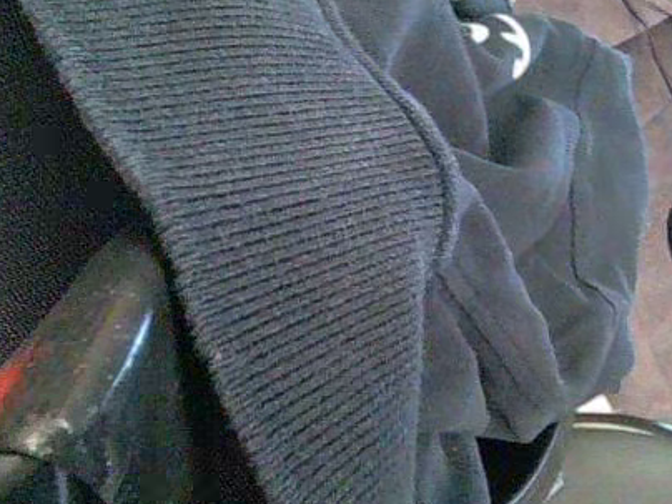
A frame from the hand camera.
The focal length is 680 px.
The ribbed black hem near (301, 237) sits 3.2 in from the camera.
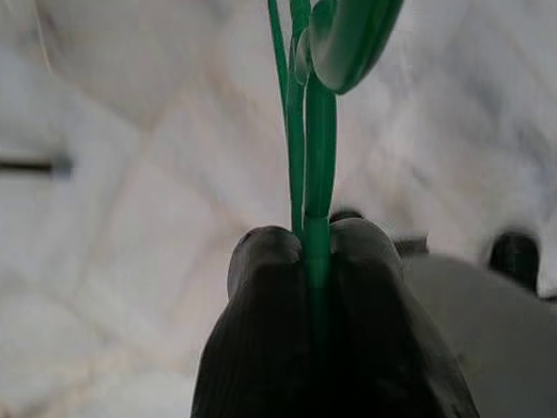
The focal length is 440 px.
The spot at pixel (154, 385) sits 26.0 in from the camera.
